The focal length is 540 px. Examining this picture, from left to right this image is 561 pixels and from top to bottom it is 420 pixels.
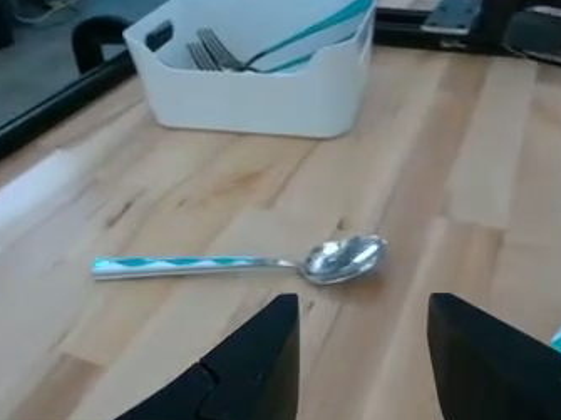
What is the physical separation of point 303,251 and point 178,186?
0.125 meters

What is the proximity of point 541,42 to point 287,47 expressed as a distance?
28.5 cm

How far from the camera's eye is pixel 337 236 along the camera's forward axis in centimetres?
34.9

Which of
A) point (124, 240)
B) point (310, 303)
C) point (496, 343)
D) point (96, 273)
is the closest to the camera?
point (496, 343)

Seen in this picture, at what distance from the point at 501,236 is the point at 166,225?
22.1 centimetres

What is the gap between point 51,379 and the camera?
0.281 meters

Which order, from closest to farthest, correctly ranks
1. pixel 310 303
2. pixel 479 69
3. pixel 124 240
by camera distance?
pixel 310 303 → pixel 124 240 → pixel 479 69

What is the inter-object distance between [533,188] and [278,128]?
0.668ft

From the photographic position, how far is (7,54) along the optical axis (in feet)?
10.368

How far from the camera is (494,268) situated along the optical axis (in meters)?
0.312

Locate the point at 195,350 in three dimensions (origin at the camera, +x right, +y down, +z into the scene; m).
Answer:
(-0.044, 0.074, 0.286)

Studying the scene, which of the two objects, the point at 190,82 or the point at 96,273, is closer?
the point at 96,273

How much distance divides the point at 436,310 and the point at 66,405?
0.747 ft

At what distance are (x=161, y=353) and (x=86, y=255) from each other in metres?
0.107

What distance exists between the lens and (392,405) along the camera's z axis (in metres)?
0.247

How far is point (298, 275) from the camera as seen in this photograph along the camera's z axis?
324 mm

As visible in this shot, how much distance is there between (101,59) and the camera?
0.637 metres

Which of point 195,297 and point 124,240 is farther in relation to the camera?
point 124,240

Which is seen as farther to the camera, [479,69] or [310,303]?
[479,69]

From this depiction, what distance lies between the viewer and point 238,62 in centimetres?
51.1

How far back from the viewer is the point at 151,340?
0.967ft

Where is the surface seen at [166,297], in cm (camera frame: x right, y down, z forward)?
(-6.6, 5.1, 32.0)

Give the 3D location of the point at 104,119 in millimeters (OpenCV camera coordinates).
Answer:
(-162, -83, 516)
